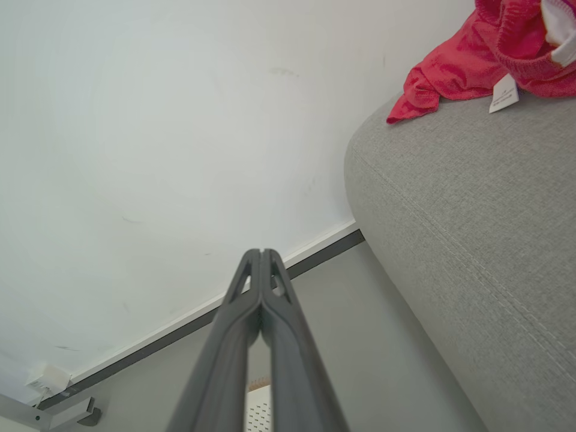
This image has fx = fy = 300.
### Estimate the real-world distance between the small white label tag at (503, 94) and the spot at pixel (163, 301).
78.0 cm.

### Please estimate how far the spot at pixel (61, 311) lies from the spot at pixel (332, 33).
89.7 cm.

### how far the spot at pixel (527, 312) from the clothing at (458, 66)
25.0 cm.

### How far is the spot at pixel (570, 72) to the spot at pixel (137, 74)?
54.5 cm.

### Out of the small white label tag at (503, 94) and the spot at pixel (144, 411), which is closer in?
The small white label tag at (503, 94).

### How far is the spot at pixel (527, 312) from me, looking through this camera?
17.8 cm.

